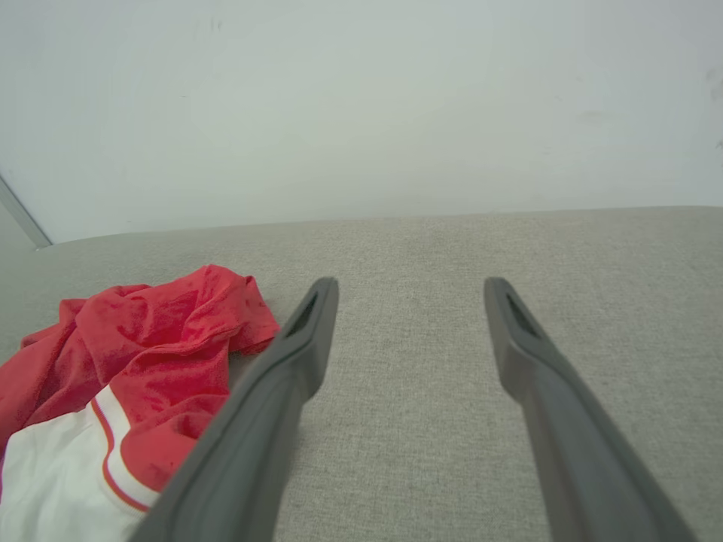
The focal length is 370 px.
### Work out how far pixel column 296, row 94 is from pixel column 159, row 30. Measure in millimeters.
Around 229 mm.

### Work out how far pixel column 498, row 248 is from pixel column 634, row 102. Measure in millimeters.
Around 342 mm.

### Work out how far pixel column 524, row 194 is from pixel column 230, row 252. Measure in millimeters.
Around 457 mm.

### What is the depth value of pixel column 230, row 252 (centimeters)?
Maybe 46.7 cm.

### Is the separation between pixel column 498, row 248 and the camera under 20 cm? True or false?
false

